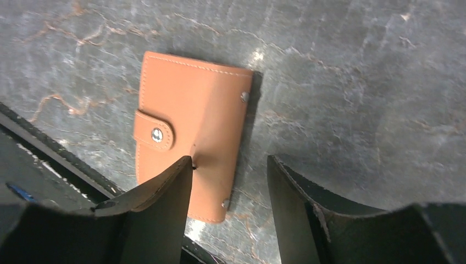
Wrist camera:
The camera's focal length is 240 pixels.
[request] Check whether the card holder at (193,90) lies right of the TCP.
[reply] No
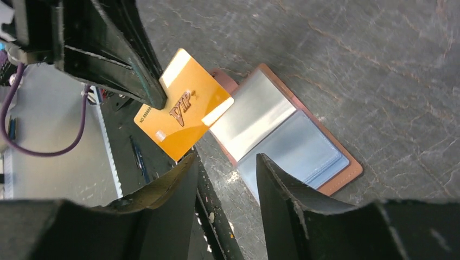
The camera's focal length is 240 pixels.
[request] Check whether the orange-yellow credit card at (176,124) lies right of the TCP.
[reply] No
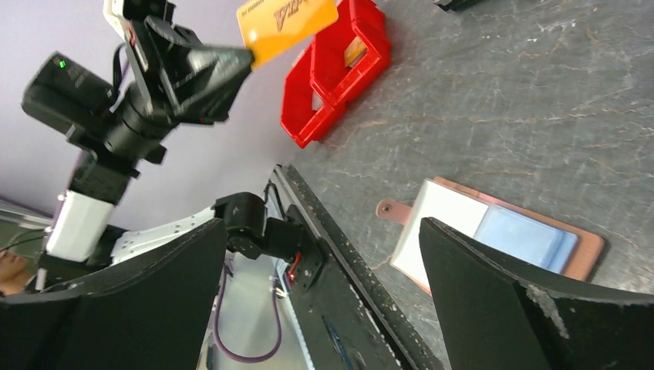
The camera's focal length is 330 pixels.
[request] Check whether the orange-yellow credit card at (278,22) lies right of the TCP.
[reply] No
